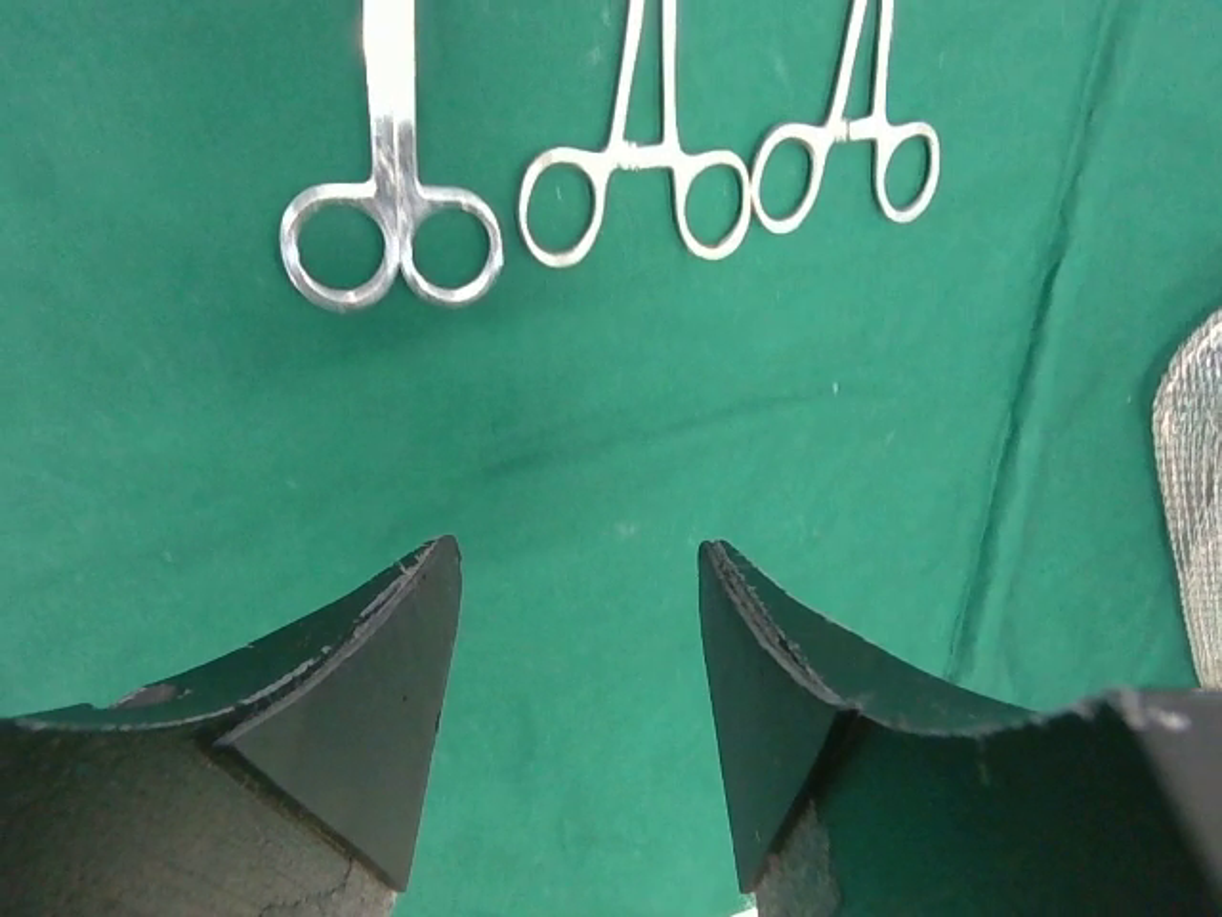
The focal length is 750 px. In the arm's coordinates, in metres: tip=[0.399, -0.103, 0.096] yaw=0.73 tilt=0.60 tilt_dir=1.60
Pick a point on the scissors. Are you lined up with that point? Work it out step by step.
Scissors: pixel (392, 195)
Going straight down, the gripper lands at: (483, 420)
Gap right in the image ≈ -0.019 m
Gap up in the image ≈ 0.061 m
Image right, in the arm's axes = (cos(yaw), sin(yaw)) = (cos(0.73), sin(0.73)) = (0.745, 0.667)
Image up, in the arm's axes = (-sin(yaw), cos(yaw)) = (-0.667, 0.745)
Move = gap right × image right + gap up × image up = -0.019 × (0.745, 0.667) + 0.061 × (-0.667, 0.745) = (-0.055, 0.033) m
New position = tip + move = (0.399, -0.103) + (-0.055, 0.033) = (0.344, -0.070) m
Distance to move = √((-0.055)² + 0.033²) = 0.064 m
Lined up (within 0.02 m)? 0.064 ≥ 0.02, so no
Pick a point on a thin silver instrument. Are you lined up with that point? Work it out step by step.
Thin silver instrument: pixel (871, 128)
Going straight down, the gripper lands at: (483, 420)
Gap right in the image ≈ 0.123 m
Gap up in the image ≈ 0.075 m
Image right, in the arm's axes = (cos(yaw), sin(yaw)) = (cos(0.73), sin(0.73)) = (0.745, 0.667)
Image up, in the arm's axes = (-sin(yaw), cos(yaw)) = (-0.667, 0.745)
Move = gap right × image right + gap up × image up = 0.123 × (0.745, 0.667) + 0.075 × (-0.667, 0.745) = (0.042, 0.138) m
New position = tip + move = (0.399, -0.103) + (0.042, 0.138) = (0.441, 0.035) m
Distance to move = √(0.042² + 0.138²) = 0.144 m
Lined up (within 0.02 m)? 0.144 ≥ 0.02, so no
